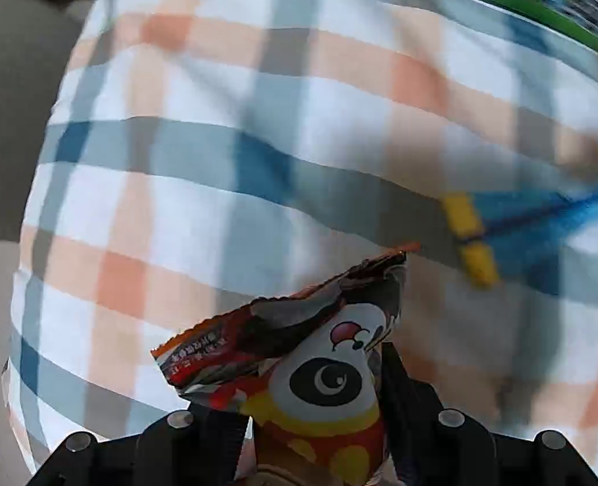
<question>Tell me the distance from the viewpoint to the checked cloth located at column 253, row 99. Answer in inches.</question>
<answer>Around 6.8 inches.</answer>
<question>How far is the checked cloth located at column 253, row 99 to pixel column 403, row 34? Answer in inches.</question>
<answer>It's about 3.8 inches.</answer>
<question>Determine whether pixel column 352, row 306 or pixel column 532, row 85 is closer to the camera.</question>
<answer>Pixel column 352, row 306.</answer>
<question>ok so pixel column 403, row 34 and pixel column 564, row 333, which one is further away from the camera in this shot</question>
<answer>Pixel column 403, row 34 is farther.</answer>
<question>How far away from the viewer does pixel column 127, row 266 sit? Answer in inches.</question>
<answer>It's roughly 6.8 inches from the lens.</answer>
